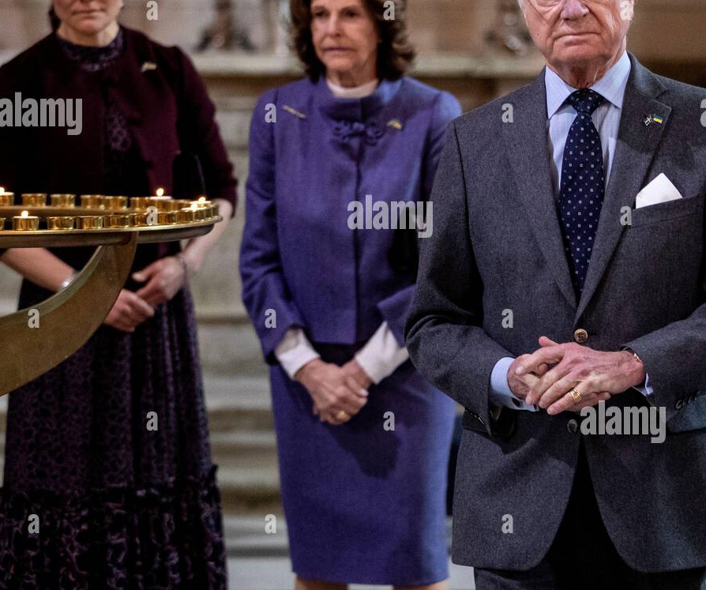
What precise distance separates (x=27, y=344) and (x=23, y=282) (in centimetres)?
201

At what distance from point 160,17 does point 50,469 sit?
843 cm

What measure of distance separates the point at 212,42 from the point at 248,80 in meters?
0.79

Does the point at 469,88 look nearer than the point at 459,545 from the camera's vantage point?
No

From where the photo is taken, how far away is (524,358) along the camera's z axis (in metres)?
4.73

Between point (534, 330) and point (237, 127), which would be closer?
point (534, 330)

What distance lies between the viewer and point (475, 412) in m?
5.00

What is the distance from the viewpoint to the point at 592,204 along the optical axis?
16.3ft

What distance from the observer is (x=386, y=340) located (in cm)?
705

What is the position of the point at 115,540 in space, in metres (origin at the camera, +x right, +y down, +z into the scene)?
(-0.56, 0.58, 7.02)

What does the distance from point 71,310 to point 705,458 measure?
1204 mm

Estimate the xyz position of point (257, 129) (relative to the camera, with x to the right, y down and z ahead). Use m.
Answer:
(-0.24, -0.42, 7.42)

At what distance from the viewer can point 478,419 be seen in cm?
505

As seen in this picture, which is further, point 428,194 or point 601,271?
point 428,194

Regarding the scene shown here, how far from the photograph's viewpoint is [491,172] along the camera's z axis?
5.07 metres

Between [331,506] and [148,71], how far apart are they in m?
1.22

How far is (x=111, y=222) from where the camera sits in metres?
5.15

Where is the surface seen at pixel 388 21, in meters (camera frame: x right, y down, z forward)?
(0.09, -0.66, 7.18)

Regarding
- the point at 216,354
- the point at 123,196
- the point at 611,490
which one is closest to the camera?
the point at 611,490

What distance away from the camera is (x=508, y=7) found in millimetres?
14294

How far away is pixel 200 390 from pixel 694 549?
9.05ft

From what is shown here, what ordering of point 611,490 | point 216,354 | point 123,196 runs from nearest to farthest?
point 611,490
point 123,196
point 216,354

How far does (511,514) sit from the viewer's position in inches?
193
